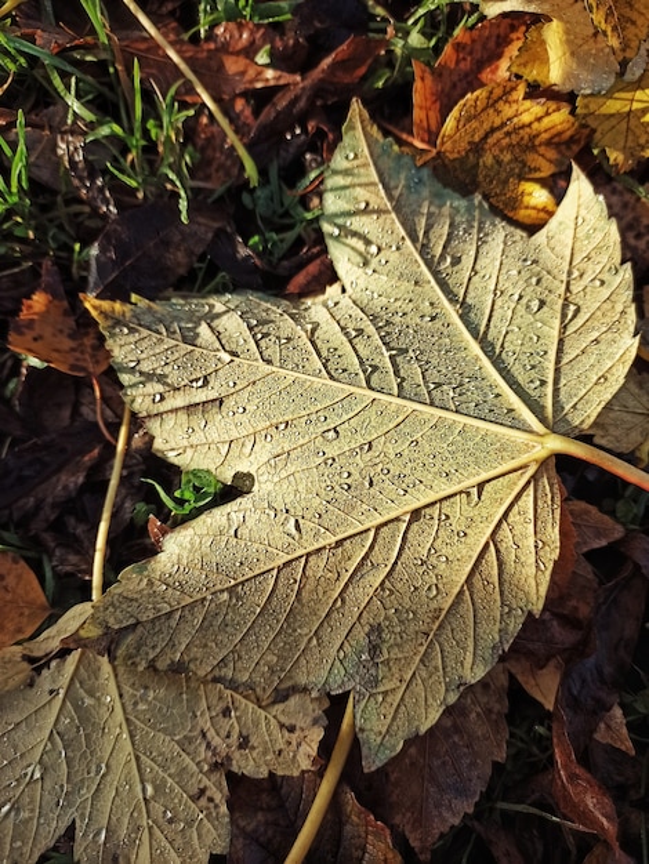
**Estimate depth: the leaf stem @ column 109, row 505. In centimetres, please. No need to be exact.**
30 cm

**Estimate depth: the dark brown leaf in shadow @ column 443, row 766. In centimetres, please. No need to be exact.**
28 cm

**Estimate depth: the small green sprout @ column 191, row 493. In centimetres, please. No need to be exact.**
30 cm

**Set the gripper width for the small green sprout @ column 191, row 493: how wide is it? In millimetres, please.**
15 mm

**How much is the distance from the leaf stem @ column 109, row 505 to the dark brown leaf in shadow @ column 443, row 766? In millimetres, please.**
105 mm

